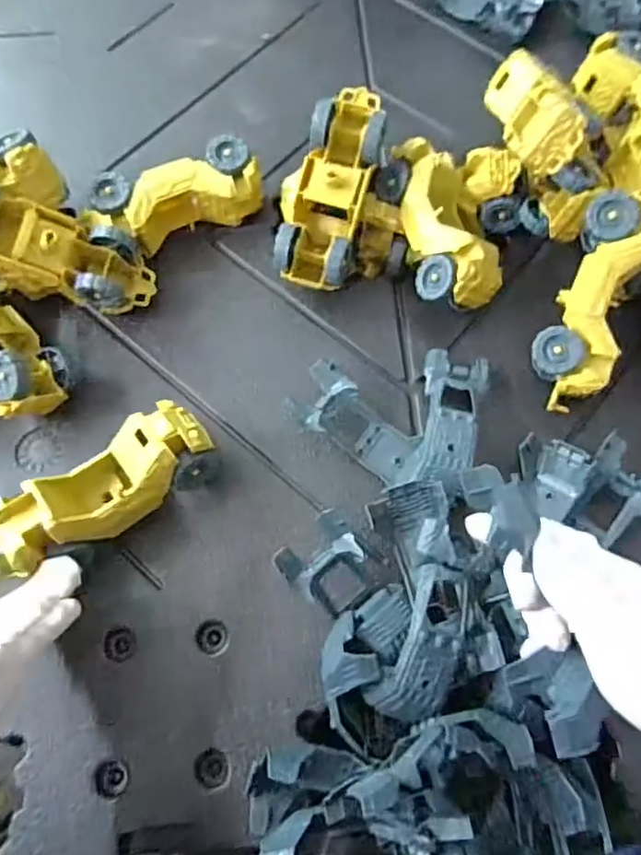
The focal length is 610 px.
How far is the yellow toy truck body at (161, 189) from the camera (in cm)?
56.8
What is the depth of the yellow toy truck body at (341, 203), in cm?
53.3
